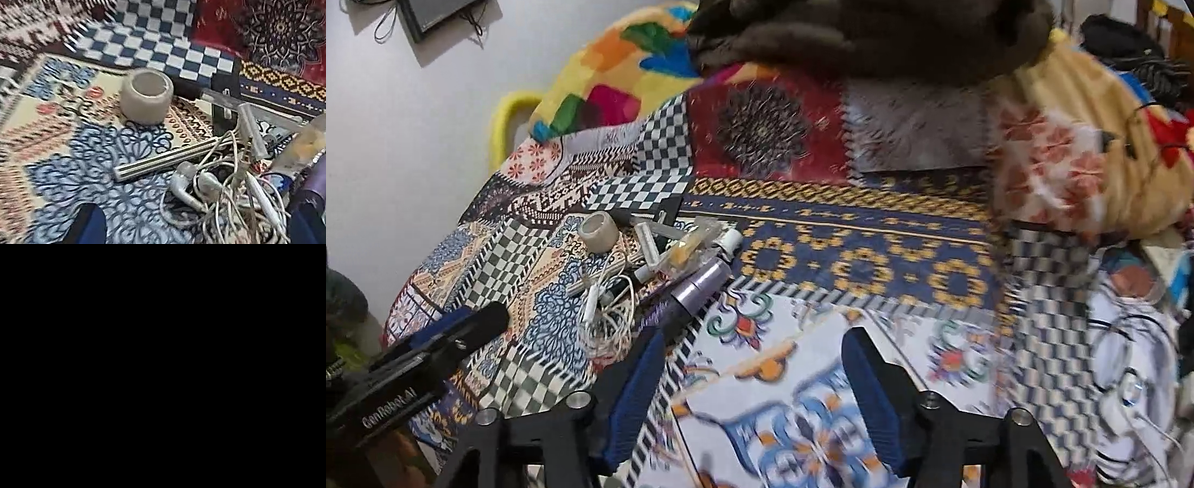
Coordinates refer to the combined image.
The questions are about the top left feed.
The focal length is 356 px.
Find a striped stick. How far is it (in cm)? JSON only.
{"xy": [160, 165], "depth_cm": 23.7}
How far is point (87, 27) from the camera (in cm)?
32.6
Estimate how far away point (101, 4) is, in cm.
40.6
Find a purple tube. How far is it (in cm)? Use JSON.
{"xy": [316, 182], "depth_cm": 23.4}
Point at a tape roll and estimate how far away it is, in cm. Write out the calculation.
Position in the image: (146, 96)
Edge pixels: (139, 124), (152, 69)
Span in the image = √((152 − 139)² + (124 − 69)²) = 57 px
Actual span ≈ 4.3 cm
Depth = focal length × actual span / span in the image = 356 × 4.3 / 57 = 26.9 cm
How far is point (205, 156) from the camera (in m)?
0.250
